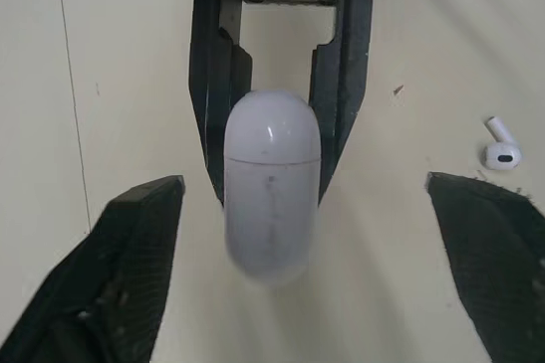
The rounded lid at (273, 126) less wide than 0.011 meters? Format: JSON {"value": false}
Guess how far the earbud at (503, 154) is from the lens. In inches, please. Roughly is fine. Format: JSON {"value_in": 8}
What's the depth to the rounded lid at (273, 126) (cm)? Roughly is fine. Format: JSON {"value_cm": 8}
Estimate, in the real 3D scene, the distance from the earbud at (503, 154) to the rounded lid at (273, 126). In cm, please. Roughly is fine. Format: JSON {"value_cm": 17}
